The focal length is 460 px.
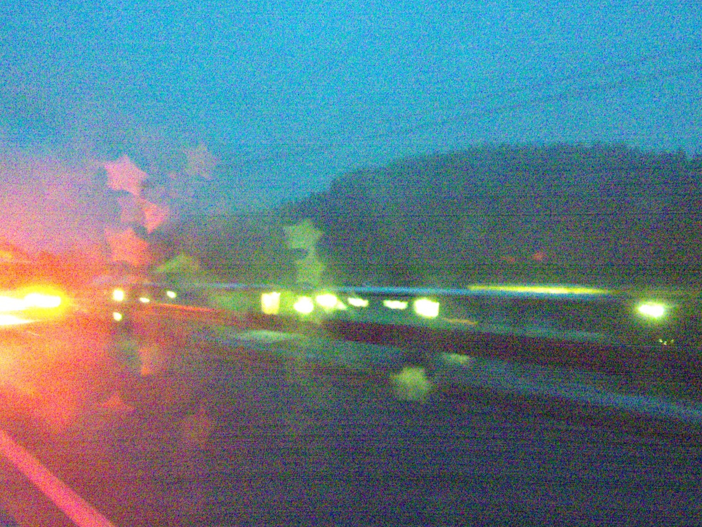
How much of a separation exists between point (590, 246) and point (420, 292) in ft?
76.8

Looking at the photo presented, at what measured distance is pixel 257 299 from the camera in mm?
48514

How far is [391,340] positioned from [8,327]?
3058 centimetres

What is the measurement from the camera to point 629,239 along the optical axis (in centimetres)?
1740

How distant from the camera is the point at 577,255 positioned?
18424 millimetres

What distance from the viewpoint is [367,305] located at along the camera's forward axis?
128ft

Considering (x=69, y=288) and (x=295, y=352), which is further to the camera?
(x=295, y=352)

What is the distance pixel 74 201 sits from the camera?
3305 mm

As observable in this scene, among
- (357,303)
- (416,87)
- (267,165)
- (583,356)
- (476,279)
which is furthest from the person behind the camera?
(357,303)

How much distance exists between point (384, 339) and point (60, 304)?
30.1 m

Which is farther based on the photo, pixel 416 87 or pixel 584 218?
pixel 584 218

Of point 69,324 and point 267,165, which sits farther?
point 69,324

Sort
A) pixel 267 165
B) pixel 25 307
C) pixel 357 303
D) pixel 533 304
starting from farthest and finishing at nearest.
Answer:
1. pixel 357 303
2. pixel 533 304
3. pixel 25 307
4. pixel 267 165

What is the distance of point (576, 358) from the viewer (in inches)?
1087

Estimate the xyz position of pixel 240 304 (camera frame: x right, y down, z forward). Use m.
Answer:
(-11.41, 4.08, 46.88)

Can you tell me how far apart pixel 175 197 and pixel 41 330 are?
741 cm

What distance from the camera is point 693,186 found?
17999 mm

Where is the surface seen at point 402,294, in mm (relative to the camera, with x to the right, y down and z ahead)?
(4171, 2451, 37127)

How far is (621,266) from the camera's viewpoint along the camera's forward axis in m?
17.5

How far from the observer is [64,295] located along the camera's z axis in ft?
30.3

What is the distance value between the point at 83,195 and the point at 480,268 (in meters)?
19.7

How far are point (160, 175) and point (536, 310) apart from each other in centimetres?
2953

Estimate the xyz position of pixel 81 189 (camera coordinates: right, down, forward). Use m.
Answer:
(-2.02, -0.53, 3.36)
